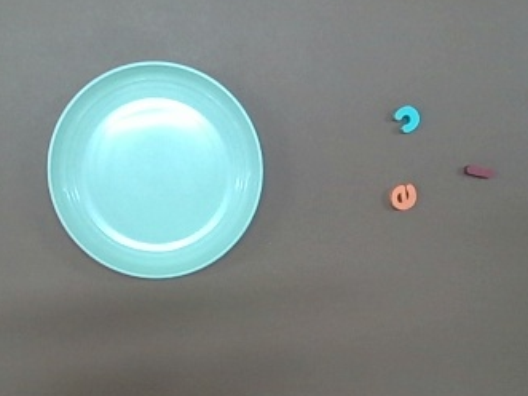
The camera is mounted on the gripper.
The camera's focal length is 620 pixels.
breadth of the green plate: 0.200 metres
